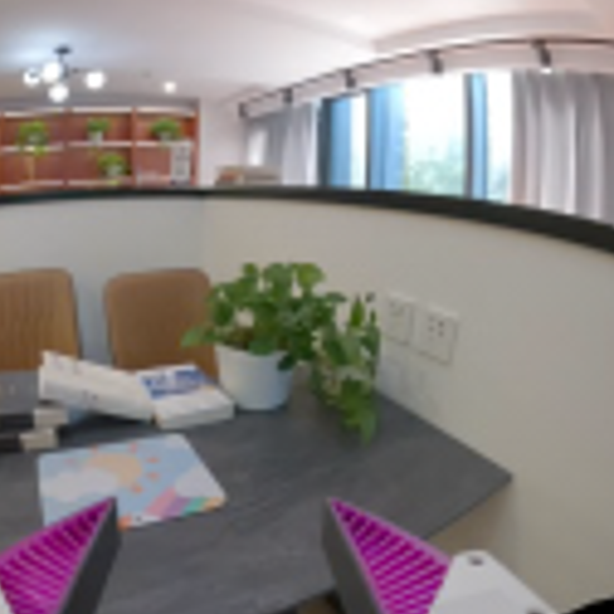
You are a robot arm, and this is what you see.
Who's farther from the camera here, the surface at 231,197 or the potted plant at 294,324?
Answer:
That would be the surface at 231,197.
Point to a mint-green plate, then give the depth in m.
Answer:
No mint-green plate in view, so I can't say.
